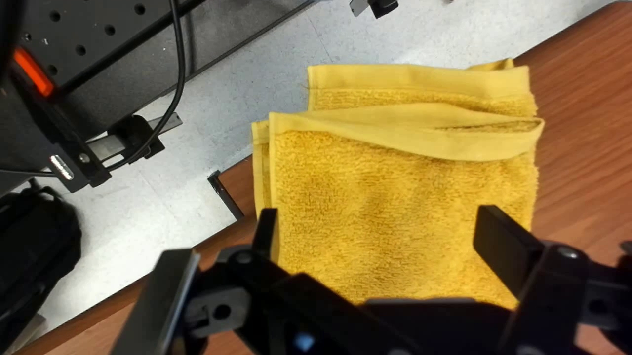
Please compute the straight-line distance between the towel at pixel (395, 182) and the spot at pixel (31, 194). Roughly 45.1 in in a straight line.
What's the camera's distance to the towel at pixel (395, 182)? I'd say 8.6 in.
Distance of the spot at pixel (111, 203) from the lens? The camera is 40.5 in from the spot at pixel (111, 203).
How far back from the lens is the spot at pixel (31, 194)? I'd say 39.4 in.
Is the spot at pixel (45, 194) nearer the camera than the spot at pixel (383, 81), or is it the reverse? The spot at pixel (383, 81) is nearer the lens.
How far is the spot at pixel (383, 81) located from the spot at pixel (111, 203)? That's roughly 40.6 in.
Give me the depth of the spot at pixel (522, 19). Approximately 33.9 in.
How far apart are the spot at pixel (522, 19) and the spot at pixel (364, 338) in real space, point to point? The distance is about 39.8 in.
